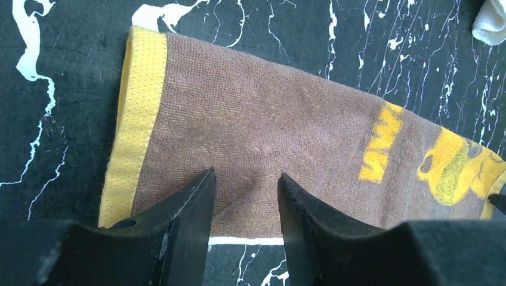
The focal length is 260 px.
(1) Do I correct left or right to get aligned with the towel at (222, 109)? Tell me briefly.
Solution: Hmm, left.
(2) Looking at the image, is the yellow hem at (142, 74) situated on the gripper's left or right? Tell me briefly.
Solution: That's left.
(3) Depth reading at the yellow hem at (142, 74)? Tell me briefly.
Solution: 118mm, roughly.
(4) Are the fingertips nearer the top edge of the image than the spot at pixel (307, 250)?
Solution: Yes.
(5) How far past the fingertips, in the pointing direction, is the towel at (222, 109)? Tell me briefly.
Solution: The towel at (222, 109): 24mm.
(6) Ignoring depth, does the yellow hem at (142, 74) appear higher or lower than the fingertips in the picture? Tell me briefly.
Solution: The yellow hem at (142, 74) is higher in the picture.
